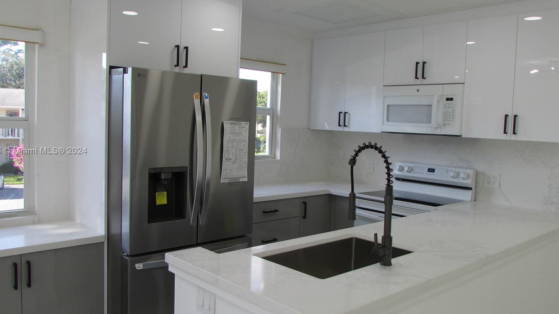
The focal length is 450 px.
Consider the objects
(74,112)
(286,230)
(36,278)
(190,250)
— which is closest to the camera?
(190,250)

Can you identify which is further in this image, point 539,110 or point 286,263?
point 539,110

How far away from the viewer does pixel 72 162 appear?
290 centimetres

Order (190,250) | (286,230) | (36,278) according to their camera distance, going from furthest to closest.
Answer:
1. (286,230)
2. (36,278)
3. (190,250)

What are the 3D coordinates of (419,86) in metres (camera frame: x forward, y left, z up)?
(3.45, -1.08, 0.54)

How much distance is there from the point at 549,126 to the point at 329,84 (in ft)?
6.18

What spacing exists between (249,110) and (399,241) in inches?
49.7

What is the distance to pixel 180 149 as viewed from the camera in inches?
100

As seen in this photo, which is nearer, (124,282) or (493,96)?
(124,282)

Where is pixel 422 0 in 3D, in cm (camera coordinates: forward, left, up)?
(304, -97, 106)

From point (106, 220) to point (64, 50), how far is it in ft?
3.75

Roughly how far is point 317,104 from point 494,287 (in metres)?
2.54

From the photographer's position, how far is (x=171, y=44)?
277 cm

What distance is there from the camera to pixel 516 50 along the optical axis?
9.79 ft

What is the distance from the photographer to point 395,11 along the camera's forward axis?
11.0 ft

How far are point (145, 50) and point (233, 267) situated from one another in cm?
158

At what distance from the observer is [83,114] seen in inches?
108

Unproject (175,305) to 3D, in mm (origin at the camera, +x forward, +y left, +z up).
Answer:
(1807, 411, -591)

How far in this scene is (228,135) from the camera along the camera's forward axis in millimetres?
2734

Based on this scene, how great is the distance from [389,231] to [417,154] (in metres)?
2.34

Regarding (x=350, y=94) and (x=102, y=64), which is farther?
(x=350, y=94)

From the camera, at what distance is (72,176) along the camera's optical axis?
9.52 feet

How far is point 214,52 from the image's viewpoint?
2.97 m
